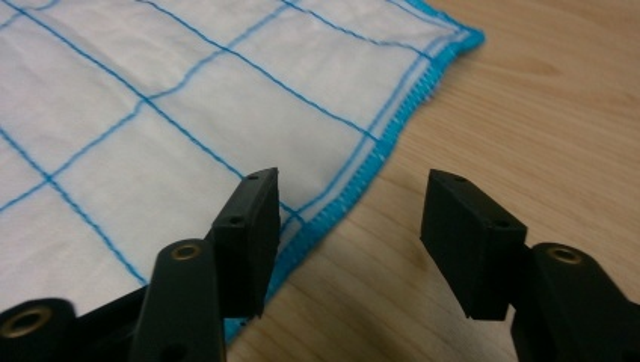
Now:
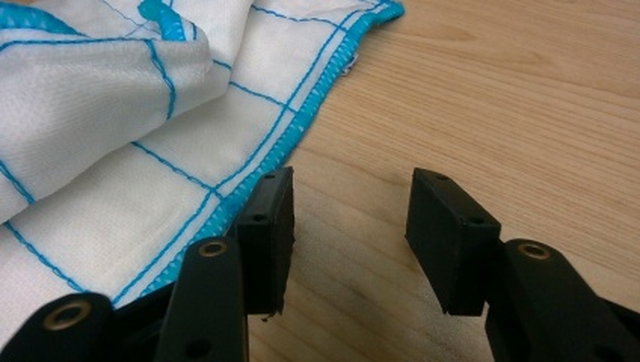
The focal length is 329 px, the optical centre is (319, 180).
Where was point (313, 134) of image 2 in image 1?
[394, 165]
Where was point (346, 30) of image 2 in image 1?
[430, 59]
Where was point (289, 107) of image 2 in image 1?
[370, 135]
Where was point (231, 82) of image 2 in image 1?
[311, 102]
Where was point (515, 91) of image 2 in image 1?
[606, 134]
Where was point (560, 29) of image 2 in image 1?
out of view
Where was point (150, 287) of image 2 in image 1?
hidden
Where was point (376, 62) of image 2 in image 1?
[457, 92]
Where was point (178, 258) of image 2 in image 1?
hidden
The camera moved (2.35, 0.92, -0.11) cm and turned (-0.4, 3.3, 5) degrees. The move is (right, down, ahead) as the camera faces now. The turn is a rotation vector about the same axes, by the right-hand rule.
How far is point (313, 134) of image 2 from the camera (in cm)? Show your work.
Match in image 1: (394, 165)
Lens distortion: small
Corrected for the turn = (394, 165) rotated by (0.4, -3.3, -5) degrees = (373, 157)
Shift in x = 373 − 313 = 60 px
Pixels from centre = 373 − 319 = 54 px
Depth = (focal length × move right − pixels from centre × move ahead) / shift = (329 × 2.35 − 54 × (-0.11)) / 60 = (773.15 − (-5.94)) / 60 = 779.09 / 60 = 13.0 cm
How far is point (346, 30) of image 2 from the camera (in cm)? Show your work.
Match in image 1: (430, 59)
Lens distortion: small
Corrected for the turn = (430, 59) rotated by (0.4, -3.3, -5) degrees = (399, 50)
Shift in x = 399 − 346 = 53 px
Pixels from centre = 399 − 319 = 80 px
Depth = (focal length × move right − pixels from centre × move ahead) / shift = (329 × 2.35 − 80 × (-0.11)) / 53 = (773.15 − (-8.8)) / 53 = 781.95 / 53 = 14.8 cm
